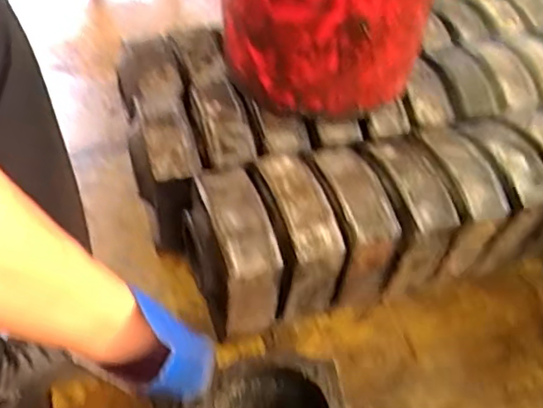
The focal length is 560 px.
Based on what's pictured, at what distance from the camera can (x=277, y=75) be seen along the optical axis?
695mm

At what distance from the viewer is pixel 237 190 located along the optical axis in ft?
2.19

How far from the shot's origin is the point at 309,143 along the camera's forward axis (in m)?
0.75

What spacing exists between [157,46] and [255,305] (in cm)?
43.9

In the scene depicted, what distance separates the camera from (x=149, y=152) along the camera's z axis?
700 mm

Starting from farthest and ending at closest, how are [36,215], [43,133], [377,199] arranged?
[377,199]
[43,133]
[36,215]

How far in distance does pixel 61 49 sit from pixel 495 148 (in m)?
0.88

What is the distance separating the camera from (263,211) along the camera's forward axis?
641mm

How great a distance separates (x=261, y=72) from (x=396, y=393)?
0.43m

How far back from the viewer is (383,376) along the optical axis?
70.6 centimetres

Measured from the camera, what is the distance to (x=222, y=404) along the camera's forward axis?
615 millimetres

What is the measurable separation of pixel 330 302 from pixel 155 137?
1.045ft

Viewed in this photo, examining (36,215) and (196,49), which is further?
(196,49)

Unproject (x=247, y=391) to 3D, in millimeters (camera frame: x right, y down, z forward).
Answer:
(-28, 223, 667)

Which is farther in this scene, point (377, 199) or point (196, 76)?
point (196, 76)

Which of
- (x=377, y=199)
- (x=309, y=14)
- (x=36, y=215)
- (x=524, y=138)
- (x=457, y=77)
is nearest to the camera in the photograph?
(x=36, y=215)

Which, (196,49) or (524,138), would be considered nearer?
(524,138)

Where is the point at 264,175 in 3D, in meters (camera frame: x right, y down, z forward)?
(-0.009, -0.035, 0.683)

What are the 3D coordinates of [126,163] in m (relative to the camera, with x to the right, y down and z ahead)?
(-0.242, -0.067, 0.930)

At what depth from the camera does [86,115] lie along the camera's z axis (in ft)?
3.45

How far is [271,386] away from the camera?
666 millimetres

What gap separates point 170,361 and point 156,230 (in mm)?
407

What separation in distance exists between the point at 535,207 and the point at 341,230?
0.895ft
